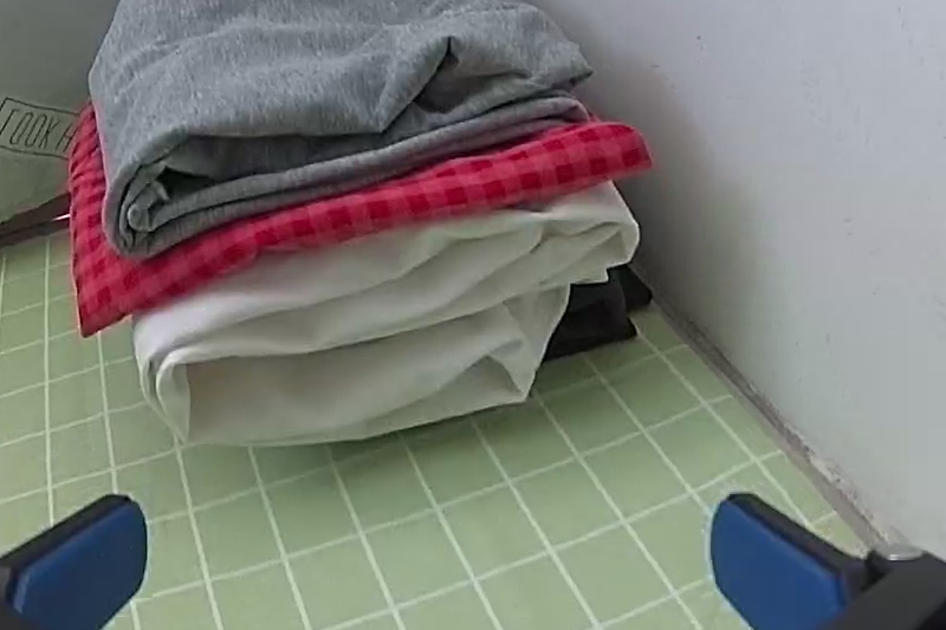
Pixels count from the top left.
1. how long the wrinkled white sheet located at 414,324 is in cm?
roughly 21.0 centimeters
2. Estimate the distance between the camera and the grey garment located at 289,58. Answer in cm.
roughly 41.0 centimeters
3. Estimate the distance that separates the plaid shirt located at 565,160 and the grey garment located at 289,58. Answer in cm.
roughly 14.3 centimeters
